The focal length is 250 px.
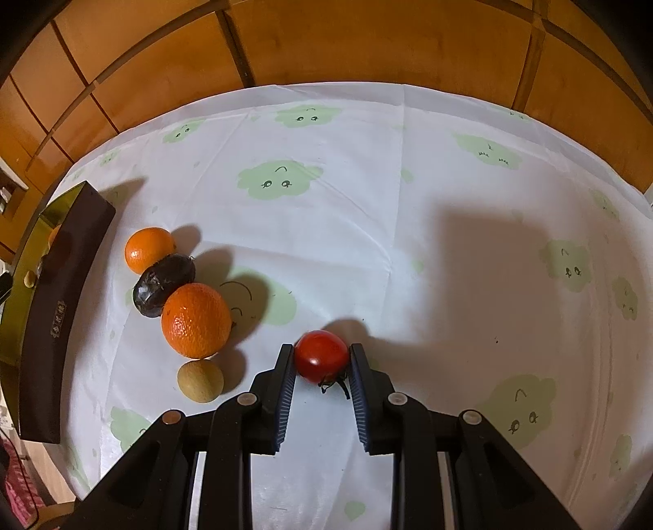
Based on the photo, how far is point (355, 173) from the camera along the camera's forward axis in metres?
0.170

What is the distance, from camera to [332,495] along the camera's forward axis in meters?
0.093

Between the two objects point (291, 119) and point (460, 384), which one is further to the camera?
point (291, 119)

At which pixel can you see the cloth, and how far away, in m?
(367,212), 0.155 m

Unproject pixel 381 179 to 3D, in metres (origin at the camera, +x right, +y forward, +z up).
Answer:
(0.043, 0.165, 0.075)

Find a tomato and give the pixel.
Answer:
(321, 356)

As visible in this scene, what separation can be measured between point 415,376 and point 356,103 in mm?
255

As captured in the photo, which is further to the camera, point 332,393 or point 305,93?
point 305,93

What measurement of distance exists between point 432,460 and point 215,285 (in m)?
0.146

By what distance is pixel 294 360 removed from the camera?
0.368ft

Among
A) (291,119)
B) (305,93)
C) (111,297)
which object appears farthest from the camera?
(305,93)

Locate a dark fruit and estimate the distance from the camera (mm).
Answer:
[163,285], 118 mm

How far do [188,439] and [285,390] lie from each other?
0.042 m

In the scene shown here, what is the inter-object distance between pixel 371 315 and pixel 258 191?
0.122 meters

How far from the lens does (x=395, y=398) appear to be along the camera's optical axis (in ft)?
0.254

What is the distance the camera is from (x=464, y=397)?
105 mm

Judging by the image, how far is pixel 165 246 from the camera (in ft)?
0.475

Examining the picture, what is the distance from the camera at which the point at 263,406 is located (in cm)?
7.5

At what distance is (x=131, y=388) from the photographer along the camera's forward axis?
12.5cm

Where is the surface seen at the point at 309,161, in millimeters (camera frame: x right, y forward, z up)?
(-10, 181, 97)
